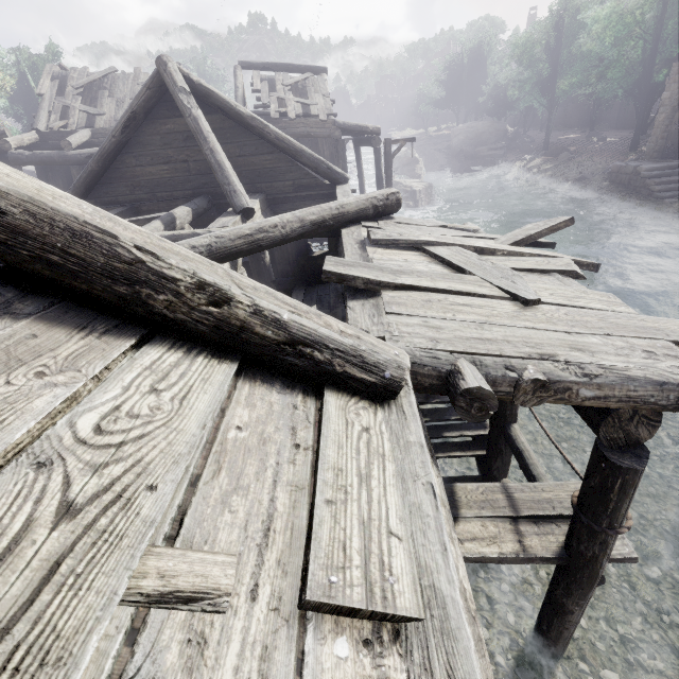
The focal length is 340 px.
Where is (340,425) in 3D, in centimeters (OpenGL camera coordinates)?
(0, -43, -170)

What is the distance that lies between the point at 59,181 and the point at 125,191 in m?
9.83

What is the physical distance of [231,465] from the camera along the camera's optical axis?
134 centimetres

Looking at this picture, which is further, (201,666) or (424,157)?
(424,157)

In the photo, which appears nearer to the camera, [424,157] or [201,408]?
[201,408]

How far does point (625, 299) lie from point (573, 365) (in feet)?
49.0

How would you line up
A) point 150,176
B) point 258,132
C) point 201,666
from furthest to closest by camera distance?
point 150,176 > point 258,132 > point 201,666

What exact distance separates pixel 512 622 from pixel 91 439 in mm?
7199

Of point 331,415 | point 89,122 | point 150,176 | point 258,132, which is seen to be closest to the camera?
point 331,415

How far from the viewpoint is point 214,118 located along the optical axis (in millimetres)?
9117

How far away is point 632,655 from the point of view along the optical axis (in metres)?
5.20

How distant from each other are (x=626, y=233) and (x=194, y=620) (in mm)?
25024

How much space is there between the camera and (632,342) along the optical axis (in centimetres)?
299

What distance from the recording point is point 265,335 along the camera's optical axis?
5.89 feet

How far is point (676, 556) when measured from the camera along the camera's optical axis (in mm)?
6262

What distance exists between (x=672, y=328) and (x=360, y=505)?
12.4ft

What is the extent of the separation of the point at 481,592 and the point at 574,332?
5.35m

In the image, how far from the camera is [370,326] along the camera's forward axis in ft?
9.14

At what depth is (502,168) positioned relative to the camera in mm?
36438

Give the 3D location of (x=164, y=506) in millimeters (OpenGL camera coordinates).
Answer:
(-515, -493, -1001)

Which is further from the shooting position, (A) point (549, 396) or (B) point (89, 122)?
(B) point (89, 122)

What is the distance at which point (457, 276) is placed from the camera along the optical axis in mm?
3717

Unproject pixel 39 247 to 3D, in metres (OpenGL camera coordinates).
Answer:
(-1.33, 0.41, -1.50)
